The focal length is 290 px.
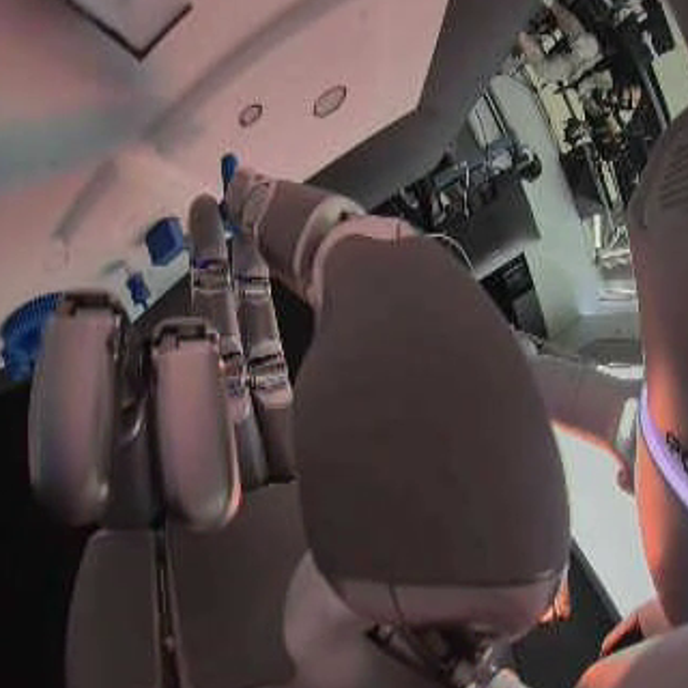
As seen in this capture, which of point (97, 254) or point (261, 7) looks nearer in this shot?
point (261, 7)

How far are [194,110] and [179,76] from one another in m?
0.017

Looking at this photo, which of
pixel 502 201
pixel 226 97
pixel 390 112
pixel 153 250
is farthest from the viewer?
pixel 502 201

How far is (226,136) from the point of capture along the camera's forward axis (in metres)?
0.122

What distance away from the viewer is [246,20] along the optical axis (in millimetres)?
72

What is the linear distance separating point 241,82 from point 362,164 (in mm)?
239

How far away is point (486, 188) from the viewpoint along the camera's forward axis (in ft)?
4.253

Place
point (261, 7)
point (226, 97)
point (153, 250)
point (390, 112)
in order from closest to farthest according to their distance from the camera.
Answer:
1. point (261, 7)
2. point (226, 97)
3. point (153, 250)
4. point (390, 112)

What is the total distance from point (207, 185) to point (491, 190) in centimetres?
150.8

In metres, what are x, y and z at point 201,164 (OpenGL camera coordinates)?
(-0.075, 0.076, -0.130)

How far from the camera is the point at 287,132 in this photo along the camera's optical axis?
15.1 centimetres

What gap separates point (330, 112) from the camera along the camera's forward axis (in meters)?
0.159

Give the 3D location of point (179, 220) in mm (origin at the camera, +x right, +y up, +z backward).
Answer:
(-106, 63, -162)

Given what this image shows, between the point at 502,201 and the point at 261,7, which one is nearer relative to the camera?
the point at 261,7

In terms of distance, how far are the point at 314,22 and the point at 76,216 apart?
130 mm

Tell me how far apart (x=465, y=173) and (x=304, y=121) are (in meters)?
1.364

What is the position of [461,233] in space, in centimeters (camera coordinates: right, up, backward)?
(60.5, 43.9, -138.4)

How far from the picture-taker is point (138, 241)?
0.153 m

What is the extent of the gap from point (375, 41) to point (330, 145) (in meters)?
0.094

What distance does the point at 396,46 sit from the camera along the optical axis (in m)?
0.131

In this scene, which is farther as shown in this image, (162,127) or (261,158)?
(261,158)

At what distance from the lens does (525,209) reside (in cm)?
124.3

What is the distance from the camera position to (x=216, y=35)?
7.1 cm
